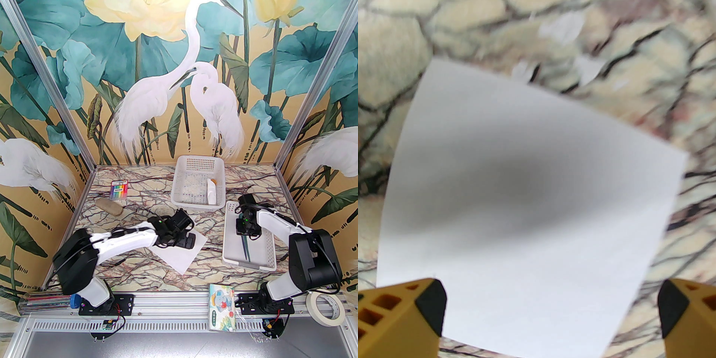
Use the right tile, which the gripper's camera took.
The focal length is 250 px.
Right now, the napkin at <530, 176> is 7.8 centimeters from the gripper tips.
